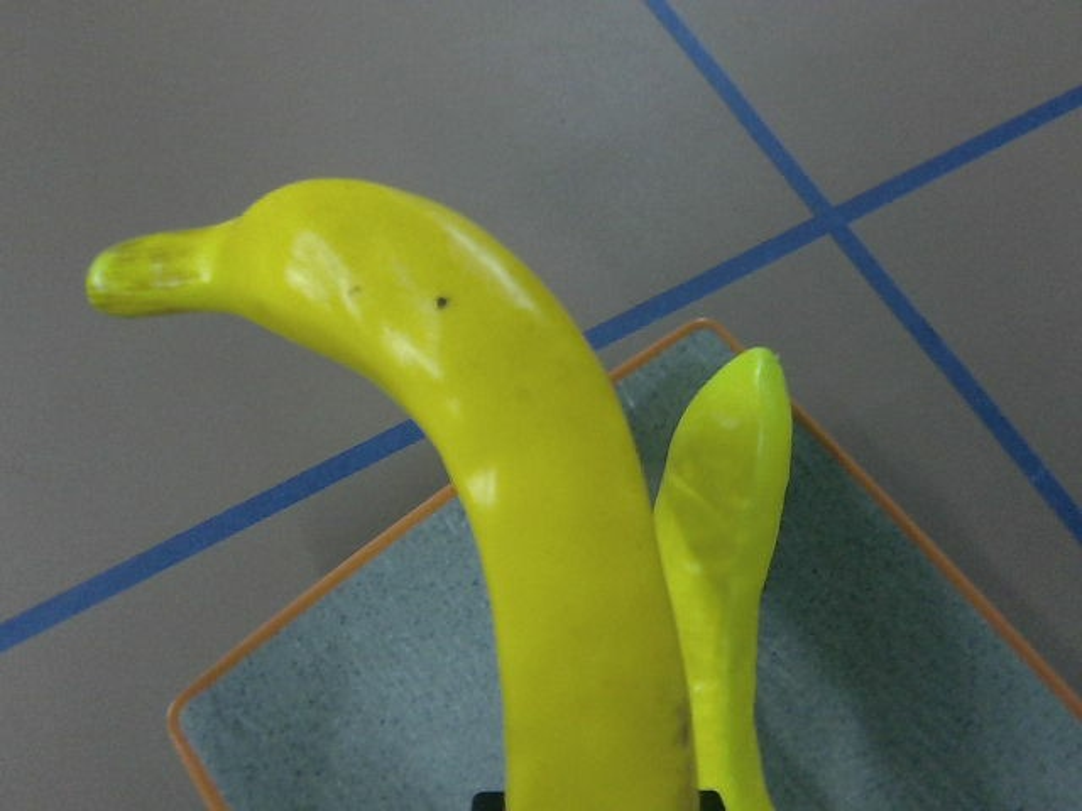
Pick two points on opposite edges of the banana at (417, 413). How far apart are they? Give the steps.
Actual size ~ 12.8 cm
Edges: (249, 209), (690, 746)
Size in the image = sqrt((690 - 249)**2 + (746 - 209)**2) = 695 px
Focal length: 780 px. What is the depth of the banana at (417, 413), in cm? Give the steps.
Distance = focal length * actual size / size in the image = 780 * 12.8 / 695 = 14.4 cm
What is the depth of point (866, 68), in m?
0.383
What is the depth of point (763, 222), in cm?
35.1
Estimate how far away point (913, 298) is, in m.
0.341
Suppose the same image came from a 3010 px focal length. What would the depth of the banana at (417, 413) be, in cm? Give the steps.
Distance = focal length * actual size / size in the image = 3010 * 12.8 / 695 = 55.4 cm
